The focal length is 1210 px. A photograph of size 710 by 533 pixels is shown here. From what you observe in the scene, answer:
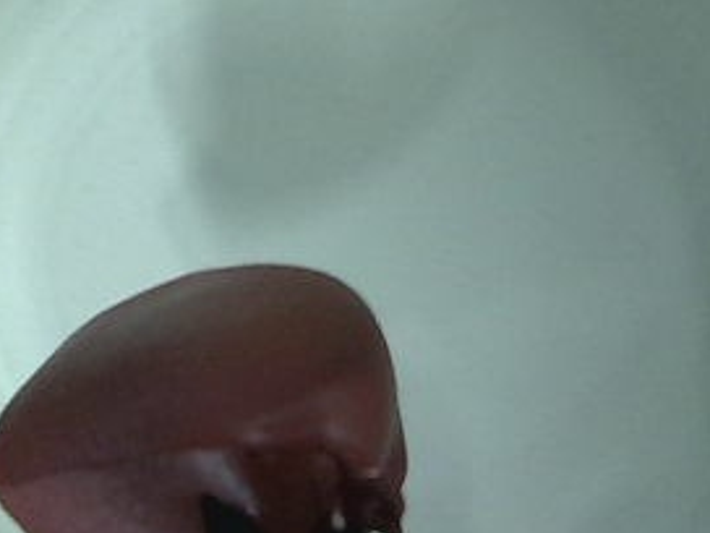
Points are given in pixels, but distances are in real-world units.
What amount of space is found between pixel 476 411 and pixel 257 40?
84 millimetres

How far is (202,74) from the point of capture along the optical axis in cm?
21.3

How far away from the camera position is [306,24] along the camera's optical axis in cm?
20.9

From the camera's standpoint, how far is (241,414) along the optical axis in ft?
0.458

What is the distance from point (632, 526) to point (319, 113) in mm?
102

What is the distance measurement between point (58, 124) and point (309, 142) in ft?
0.151

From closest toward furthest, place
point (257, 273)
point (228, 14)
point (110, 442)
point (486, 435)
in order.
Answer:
point (110, 442), point (257, 273), point (228, 14), point (486, 435)

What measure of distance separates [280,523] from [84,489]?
23 mm

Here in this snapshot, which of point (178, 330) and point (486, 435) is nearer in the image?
point (178, 330)

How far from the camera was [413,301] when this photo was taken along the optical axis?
9.16 inches

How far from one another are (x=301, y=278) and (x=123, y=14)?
0.233ft

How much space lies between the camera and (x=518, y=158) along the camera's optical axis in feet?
0.724

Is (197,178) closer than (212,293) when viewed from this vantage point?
No

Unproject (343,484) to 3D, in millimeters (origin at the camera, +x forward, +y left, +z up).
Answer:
(149, 2, -26)

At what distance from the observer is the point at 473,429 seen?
244 mm

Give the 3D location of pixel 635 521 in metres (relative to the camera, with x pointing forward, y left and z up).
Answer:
(0.248, -0.053, -0.048)

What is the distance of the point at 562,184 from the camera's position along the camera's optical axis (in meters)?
0.223

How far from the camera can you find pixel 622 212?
0.738 ft

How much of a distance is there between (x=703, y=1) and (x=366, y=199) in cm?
6.6

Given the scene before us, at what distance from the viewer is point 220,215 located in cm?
22.5

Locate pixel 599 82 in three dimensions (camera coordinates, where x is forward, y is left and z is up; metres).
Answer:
(0.214, -0.042, 0.032)

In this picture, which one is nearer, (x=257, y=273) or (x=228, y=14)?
(x=257, y=273)

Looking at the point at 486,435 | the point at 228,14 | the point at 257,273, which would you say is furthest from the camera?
the point at 486,435
